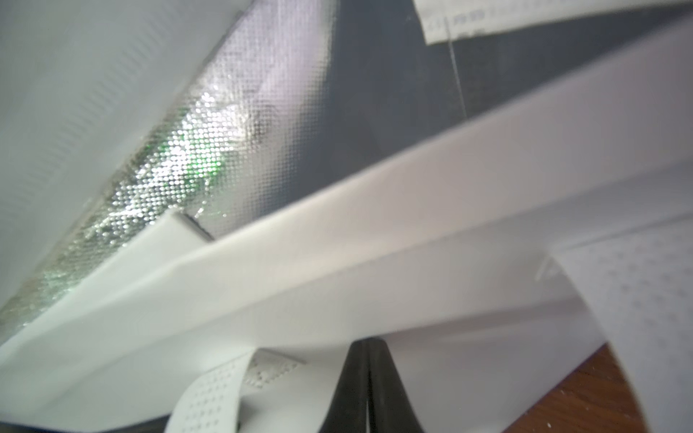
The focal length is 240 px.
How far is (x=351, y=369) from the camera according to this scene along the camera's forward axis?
7.6cm

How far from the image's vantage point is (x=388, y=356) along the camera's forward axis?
83 mm

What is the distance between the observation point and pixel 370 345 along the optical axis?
88 mm

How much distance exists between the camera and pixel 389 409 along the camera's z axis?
6.2 centimetres

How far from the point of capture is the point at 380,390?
0.224ft

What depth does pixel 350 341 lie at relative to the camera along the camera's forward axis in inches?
4.41
